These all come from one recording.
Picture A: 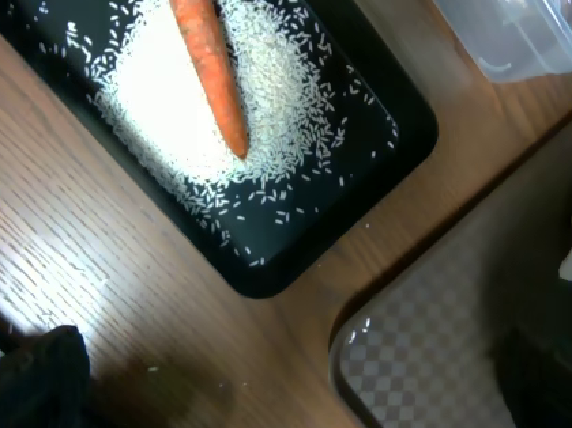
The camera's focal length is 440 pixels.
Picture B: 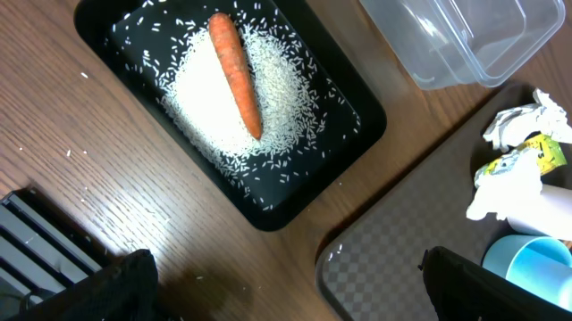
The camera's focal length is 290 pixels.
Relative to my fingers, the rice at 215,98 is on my left.
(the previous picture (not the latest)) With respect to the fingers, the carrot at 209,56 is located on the left.
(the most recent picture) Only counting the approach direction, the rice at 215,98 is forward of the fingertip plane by 0.230m.
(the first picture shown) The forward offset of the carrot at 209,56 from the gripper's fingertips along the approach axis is 0.229m.
